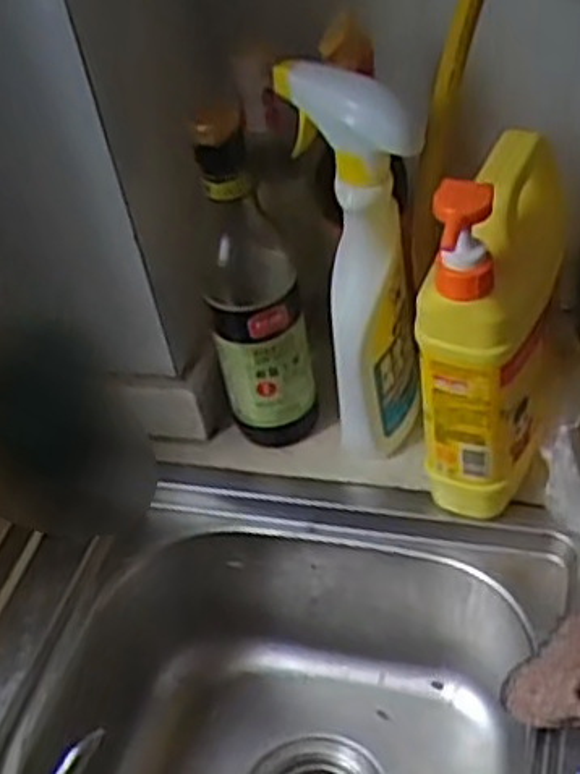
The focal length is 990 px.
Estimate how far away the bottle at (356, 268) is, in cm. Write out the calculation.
Opposite edges: (314, 60), (389, 456)
True span ≈ 27.1 cm
Apparent span = √((389 - 314)² + (456 - 60)²) = 403 px
Distance = focal length × true span / apparent span = 990 × 27.1 / 403 = 66.6 cm
